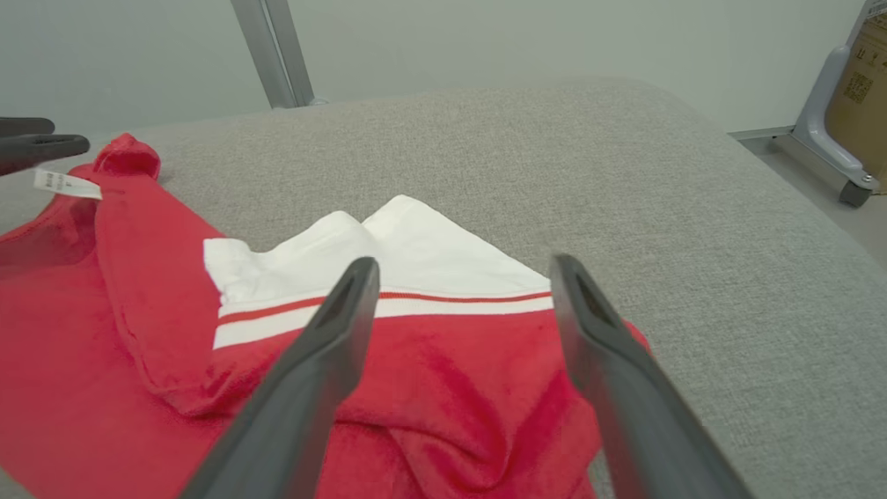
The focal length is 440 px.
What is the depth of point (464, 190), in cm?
27.3
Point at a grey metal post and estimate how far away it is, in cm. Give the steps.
Pixel: (259, 15)
Opposite edges: (237, 18), (287, 3)
Span in the image = sqrt((287 - 237)^2 + (18 - 3)^2) = 52 px
Physical span: about 6.9 cm
Depth = focal length * physical span / span in the image = 440 * 6.9 / 52 = 58.4 cm
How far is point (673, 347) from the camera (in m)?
0.193
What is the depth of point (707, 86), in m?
0.784
